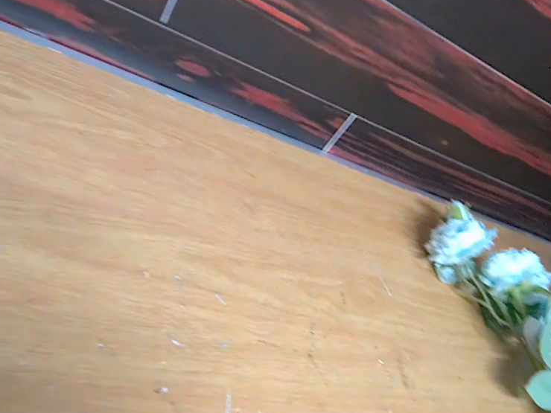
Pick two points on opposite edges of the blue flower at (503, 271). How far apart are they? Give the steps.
Real size ≈ 6.7 cm
Opposite edges: (481, 273), (544, 268)
Size in pixels = √((544 − 481)² + (273 − 268)²) = 63 px
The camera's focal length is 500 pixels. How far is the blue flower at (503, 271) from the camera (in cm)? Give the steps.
Depth = focal length × real size ÷ size in pixels = 500 × 6.7 ÷ 63 = 53.2 cm
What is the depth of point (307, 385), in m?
0.34
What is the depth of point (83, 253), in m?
0.31
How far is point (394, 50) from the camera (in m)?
0.49
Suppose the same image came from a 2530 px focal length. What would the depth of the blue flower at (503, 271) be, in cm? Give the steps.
Depth = focal length × real size ÷ size in pixels = 2530 × 6.7 ÷ 63 = 269.1 cm
